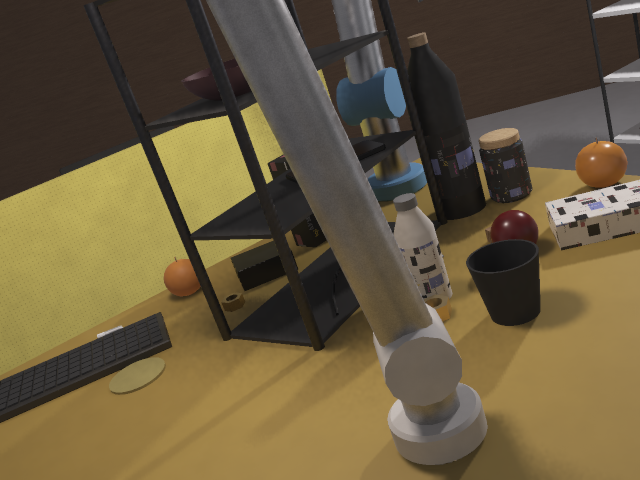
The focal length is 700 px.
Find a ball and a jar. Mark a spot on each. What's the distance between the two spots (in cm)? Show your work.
Ball: pixel (514, 227), depth ~ 97.4 cm
Jar: pixel (505, 165), depth ~ 116.9 cm
Offset in the image plane ~ 11.4 cm
Depth offset = 116.9 - 97.4 = 19.5 cm
Total distance = sqrt(offset in the image plane**2 + depth offset**2) = sqrt(11.4**2 + 19.5**2) = 22.6 cm
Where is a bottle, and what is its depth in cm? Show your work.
Location: (420, 247)
Edges: (398, 196), (442, 295)
Span in pixels = sqrt((442 - 398)**2 + (295 - 196)**2) = 108 px
Physical span ~ 14.9 cm
Distance from the camera = focal length * physical span / span in pixels = 700 * 14.9 / 108 = 96.6 cm
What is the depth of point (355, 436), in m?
0.75
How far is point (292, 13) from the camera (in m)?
1.18
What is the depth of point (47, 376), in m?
1.10
